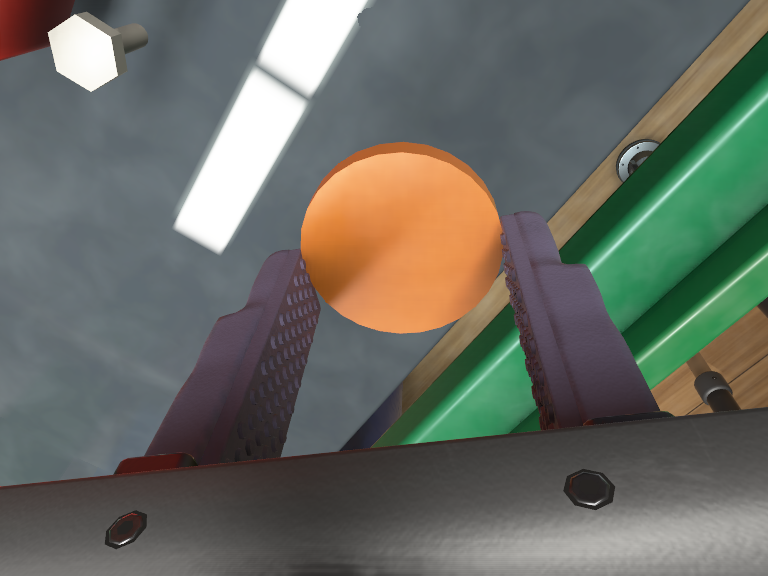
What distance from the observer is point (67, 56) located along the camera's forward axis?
0.819ft

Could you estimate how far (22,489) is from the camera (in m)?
0.073

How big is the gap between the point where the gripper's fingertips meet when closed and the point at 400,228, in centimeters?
1.3

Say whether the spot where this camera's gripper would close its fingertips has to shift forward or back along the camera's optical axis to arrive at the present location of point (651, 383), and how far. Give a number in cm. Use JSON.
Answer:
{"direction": "forward", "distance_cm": 23.9}

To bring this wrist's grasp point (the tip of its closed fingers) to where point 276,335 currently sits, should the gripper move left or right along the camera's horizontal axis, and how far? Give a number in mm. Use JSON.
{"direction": "left", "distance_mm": 29}

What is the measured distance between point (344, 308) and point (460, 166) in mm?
50

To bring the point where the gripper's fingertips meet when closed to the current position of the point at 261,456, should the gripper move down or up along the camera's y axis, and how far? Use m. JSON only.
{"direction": "down", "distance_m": 0.037}

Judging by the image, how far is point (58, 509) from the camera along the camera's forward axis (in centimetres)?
6.9

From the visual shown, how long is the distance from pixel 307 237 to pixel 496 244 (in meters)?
0.048

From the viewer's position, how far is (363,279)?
152 millimetres

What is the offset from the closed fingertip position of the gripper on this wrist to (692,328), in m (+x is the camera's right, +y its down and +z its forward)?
(0.192, 0.032, 0.214)

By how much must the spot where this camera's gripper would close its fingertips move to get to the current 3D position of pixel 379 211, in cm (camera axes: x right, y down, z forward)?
(-0.7, -1.3, -1.1)

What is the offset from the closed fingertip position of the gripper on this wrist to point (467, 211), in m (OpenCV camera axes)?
(0.015, -0.012, -0.012)

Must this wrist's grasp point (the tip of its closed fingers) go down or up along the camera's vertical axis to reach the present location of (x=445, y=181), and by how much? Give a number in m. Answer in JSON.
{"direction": "up", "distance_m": 0.019}

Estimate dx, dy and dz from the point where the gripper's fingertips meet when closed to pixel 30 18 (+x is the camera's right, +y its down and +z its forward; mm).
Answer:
(-166, -116, 106)

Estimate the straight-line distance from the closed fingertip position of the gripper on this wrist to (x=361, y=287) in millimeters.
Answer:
13

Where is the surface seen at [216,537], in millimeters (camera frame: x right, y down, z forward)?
(-18, 27, 61)

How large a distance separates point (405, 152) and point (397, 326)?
0.050m

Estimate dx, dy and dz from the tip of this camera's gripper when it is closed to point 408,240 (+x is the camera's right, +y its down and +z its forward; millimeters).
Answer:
(1, -6, -7)

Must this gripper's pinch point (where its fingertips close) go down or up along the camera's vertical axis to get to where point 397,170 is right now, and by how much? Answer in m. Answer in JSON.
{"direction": "up", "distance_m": 0.022}
